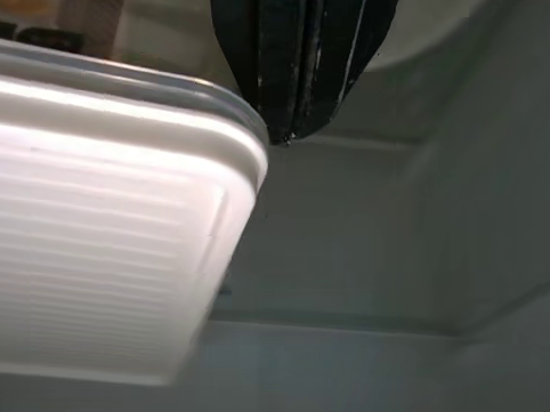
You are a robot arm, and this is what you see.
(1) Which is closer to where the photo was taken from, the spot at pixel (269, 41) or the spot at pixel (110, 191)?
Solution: the spot at pixel (269, 41)
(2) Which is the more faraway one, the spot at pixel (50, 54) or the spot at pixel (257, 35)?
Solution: the spot at pixel (50, 54)
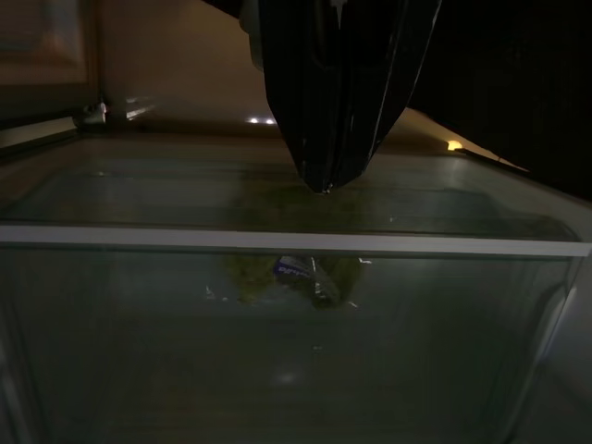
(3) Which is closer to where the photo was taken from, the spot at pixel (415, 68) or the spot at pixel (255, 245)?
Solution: the spot at pixel (415, 68)
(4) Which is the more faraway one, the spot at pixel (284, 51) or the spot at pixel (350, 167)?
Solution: the spot at pixel (350, 167)
